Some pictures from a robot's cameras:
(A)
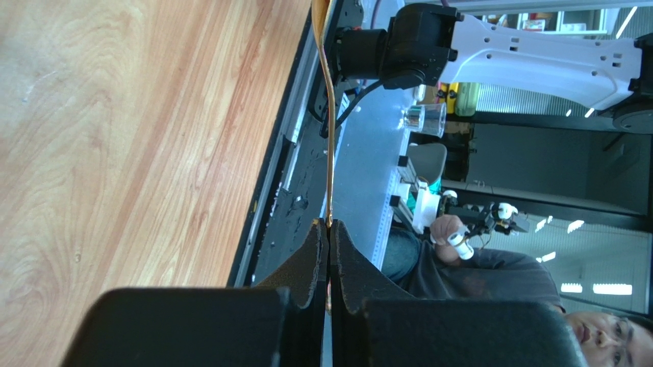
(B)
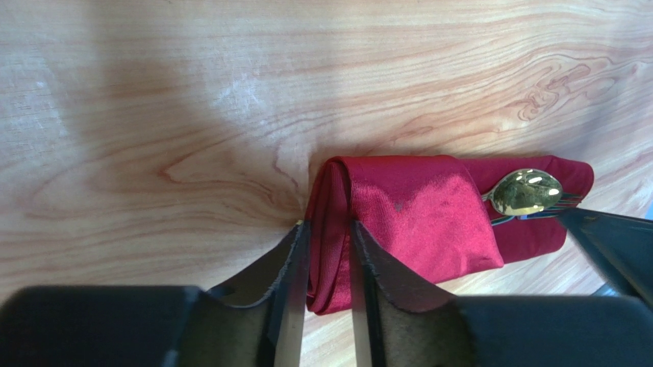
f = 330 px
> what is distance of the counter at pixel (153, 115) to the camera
approx. 10.4 cm
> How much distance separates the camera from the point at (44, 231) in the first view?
approx. 17.5 cm
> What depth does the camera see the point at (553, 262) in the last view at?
approx. 37.1 cm
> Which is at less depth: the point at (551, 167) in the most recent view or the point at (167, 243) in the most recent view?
the point at (167, 243) in the most recent view
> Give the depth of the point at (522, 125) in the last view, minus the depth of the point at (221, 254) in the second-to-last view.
-8.8 cm
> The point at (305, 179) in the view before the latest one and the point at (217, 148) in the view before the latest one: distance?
approx. 16.0 cm
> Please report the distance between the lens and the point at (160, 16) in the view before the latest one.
approx. 21.7 cm
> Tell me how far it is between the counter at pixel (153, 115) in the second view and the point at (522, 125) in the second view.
approx. 21.9 cm
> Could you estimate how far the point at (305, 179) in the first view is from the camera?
approx. 42.7 cm
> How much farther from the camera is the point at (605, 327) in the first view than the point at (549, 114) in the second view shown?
73.0 cm
